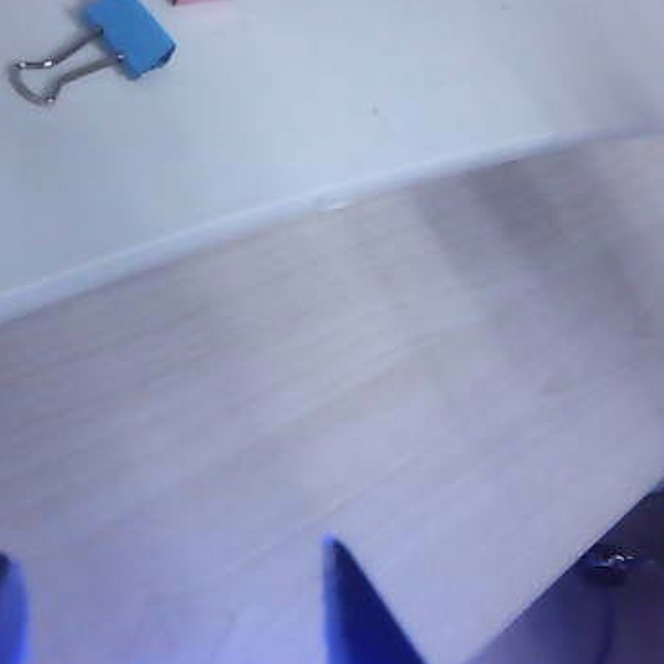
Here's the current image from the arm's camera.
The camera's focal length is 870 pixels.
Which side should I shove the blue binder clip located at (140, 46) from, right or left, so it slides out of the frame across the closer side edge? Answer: right
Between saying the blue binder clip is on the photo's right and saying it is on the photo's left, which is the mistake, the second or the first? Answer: the first
